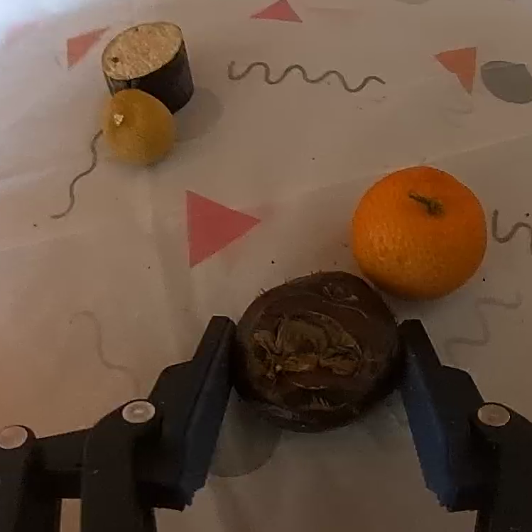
In the comparison between the small yellow-brown fruit @ column 138, row 127 and the dark brown round fruit @ column 316, row 360, the closer to the camera is the dark brown round fruit.
Comparing the orange with the patterned tablecloth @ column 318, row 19, the object at greater depth is the patterned tablecloth.
A grasp on the dark brown round fruit @ column 316, row 360 requires a jaw opening of about 4.1 cm.
